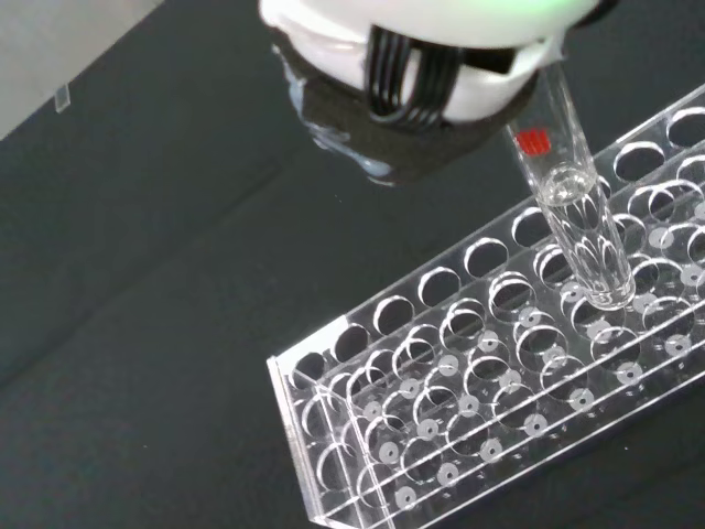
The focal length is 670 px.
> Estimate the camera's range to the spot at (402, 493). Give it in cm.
32.4 cm
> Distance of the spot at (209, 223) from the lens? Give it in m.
0.504 m
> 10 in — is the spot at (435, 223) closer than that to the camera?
Nope
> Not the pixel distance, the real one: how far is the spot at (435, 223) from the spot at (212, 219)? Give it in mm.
187 mm
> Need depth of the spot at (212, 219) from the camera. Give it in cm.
50.4 cm
